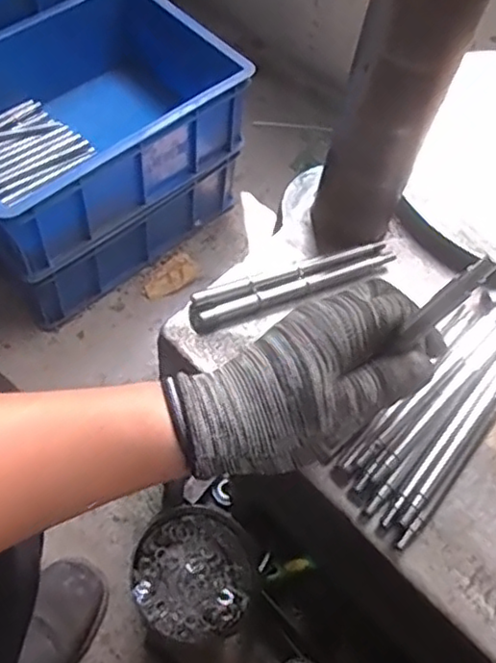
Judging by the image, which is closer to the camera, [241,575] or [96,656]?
[241,575]

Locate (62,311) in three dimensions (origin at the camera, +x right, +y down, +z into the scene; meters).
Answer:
(-0.273, -0.030, 0.952)

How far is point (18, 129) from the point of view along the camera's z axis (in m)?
0.921

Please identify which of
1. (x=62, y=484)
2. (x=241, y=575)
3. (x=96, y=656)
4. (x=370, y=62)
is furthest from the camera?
(x=96, y=656)

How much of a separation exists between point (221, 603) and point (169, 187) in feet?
1.752

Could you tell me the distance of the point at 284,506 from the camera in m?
0.851

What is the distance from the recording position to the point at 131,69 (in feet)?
3.200

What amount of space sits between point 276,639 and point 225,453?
0.529 m

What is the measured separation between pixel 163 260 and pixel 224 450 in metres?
0.697

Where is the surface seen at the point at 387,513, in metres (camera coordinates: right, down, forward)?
(0.088, 0.114, 0.436)

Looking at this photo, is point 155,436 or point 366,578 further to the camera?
point 366,578

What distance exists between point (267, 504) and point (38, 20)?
728 millimetres

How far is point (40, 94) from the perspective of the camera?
0.941 m

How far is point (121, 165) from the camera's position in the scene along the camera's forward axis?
31.34 inches

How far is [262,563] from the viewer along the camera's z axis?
810 mm

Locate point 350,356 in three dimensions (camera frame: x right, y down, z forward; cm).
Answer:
(5.4, 1.3, 35.7)

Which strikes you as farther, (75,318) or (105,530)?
(75,318)

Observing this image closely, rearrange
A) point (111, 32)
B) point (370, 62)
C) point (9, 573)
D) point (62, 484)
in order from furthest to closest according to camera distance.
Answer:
point (111, 32)
point (9, 573)
point (370, 62)
point (62, 484)

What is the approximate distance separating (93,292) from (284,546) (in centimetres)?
43.9

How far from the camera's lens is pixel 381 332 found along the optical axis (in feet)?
1.197

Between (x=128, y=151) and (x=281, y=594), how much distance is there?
56.7 centimetres

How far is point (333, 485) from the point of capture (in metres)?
0.449

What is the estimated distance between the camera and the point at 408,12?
351mm
